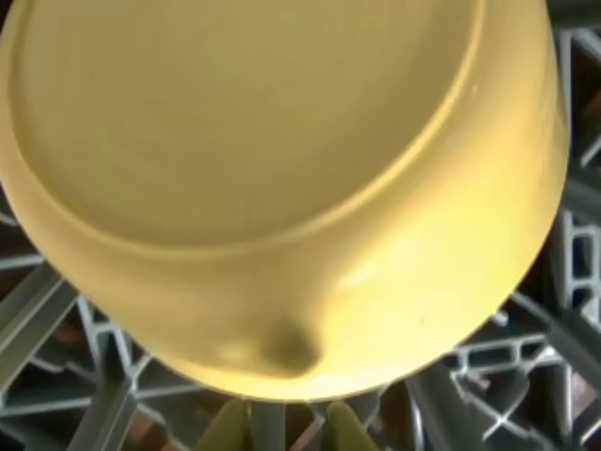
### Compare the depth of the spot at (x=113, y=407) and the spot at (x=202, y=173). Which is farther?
the spot at (x=113, y=407)

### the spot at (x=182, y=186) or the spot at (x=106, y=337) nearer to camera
the spot at (x=182, y=186)

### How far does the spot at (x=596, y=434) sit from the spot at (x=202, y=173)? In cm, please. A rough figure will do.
19 cm

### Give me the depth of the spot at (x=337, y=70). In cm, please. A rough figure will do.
9 cm

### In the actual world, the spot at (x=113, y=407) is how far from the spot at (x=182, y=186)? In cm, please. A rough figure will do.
13 cm

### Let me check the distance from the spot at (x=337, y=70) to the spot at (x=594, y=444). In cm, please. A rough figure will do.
19 cm

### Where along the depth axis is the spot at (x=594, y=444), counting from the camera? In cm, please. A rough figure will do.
22 cm

